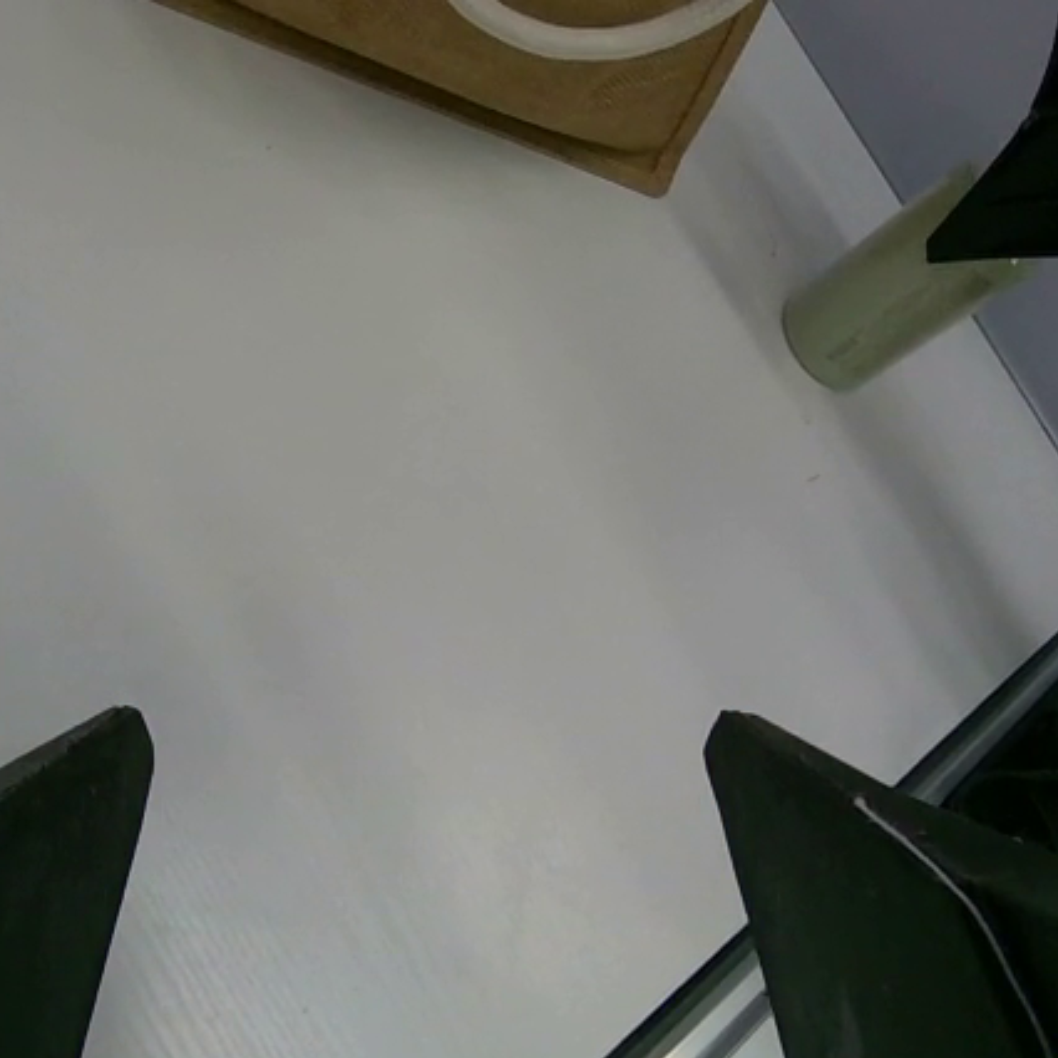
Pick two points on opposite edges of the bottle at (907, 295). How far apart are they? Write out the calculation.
Actual size ≈ 6.3 cm
Edges: (870, 239), (933, 334)
Size in pixels = √((933 − 870)² + (334 − 239)²) = 114 px
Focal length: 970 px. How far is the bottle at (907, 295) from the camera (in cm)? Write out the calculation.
Depth = focal length × actual size / size in pixels = 970 × 6.3 / 114 = 53.6 cm
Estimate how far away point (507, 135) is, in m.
0.514
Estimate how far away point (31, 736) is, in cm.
30.8
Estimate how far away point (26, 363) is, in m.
0.350
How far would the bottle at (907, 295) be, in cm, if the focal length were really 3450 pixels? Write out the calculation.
Depth = focal length × actual size / size in pixels = 3450 × 6.3 / 114 = 190.7 cm
